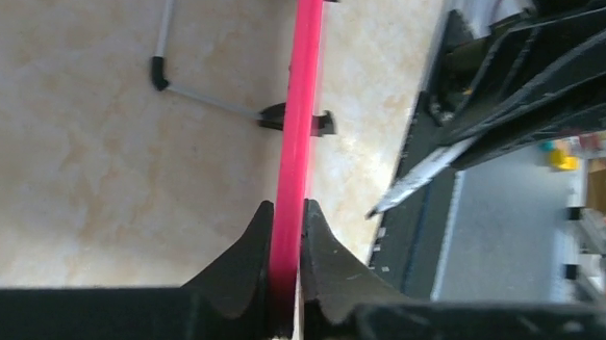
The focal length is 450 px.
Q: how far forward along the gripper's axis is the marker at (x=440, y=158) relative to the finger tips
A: Looks like 7.1 centimeters.
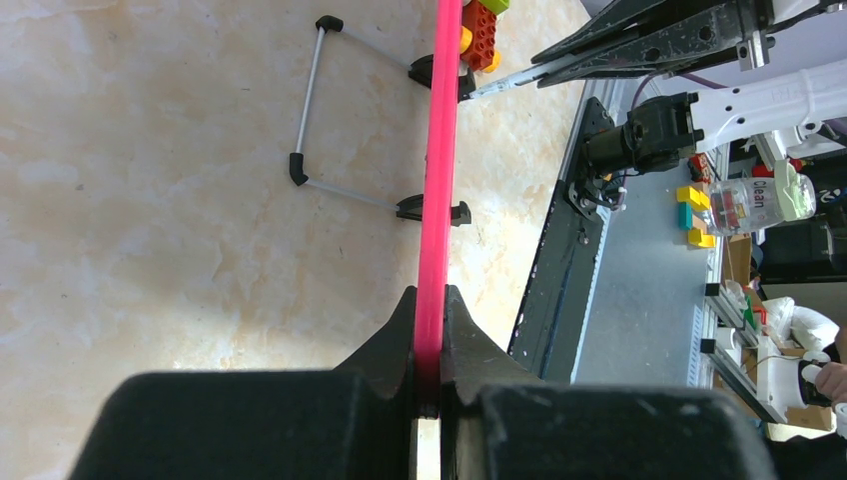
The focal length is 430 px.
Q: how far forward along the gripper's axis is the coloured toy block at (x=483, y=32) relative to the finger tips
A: Looks like 40.3 centimeters.
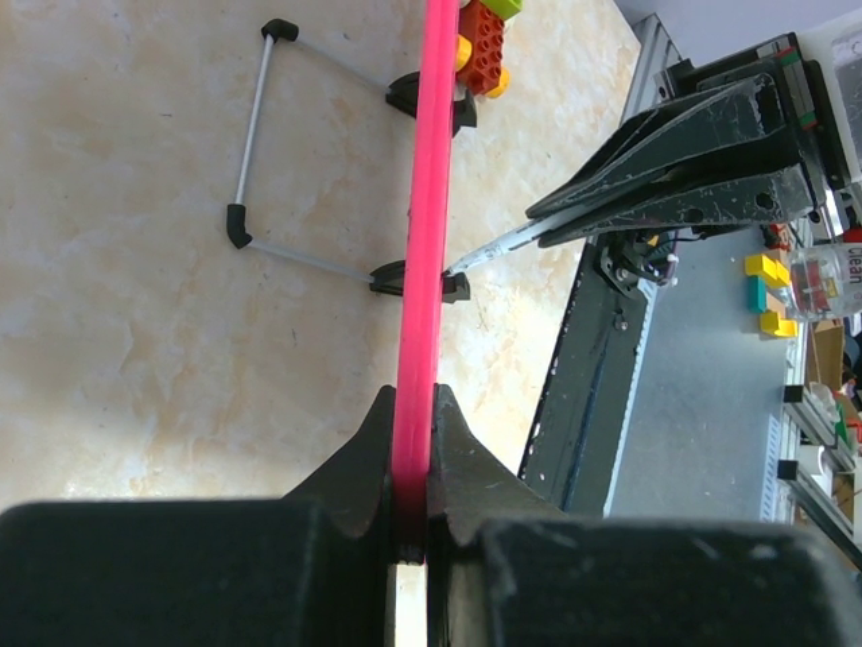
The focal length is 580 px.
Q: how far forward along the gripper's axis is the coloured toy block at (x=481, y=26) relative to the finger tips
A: Looks like 41.3 centimeters.
